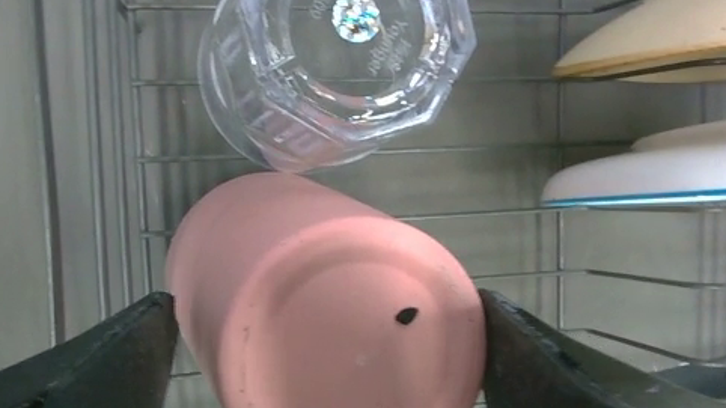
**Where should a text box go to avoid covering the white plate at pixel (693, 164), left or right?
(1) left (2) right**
1

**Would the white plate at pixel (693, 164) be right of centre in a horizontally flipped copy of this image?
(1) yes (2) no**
2

